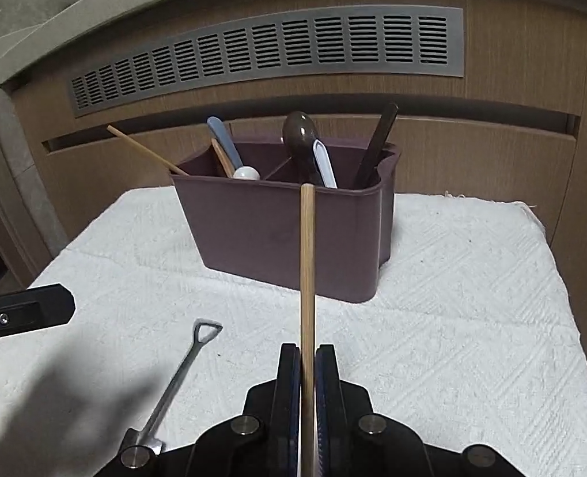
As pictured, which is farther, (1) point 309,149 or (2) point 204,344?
(1) point 309,149

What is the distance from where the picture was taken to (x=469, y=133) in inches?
14.23

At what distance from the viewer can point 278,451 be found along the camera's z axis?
68mm

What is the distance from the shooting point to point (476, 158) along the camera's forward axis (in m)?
0.38

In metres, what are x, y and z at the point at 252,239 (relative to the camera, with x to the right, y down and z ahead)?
(-0.035, 0.001, 0.297)

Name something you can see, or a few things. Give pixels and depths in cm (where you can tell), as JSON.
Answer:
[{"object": "spoon", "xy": [181, 381], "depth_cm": 24.2}, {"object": "maroon utensil caddy", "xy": [273, 231], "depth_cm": 28.0}, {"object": "wooden chopstick", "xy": [306, 265]}, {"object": "cloth-covered table", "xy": [453, 323], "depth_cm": 25.1}]

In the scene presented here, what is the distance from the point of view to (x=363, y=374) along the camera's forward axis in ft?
0.75

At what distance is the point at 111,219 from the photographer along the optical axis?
475 mm

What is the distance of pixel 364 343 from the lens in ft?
0.83

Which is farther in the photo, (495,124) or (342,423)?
(495,124)

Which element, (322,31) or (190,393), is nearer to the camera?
(190,393)

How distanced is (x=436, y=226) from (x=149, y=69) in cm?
42.4

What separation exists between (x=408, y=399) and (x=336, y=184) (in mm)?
182

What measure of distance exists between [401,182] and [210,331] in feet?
0.95

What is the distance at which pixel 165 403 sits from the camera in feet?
0.74

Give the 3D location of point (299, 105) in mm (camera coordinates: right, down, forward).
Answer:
(7, -164, 415)

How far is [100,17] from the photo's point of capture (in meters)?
0.37

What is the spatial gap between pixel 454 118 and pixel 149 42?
405mm
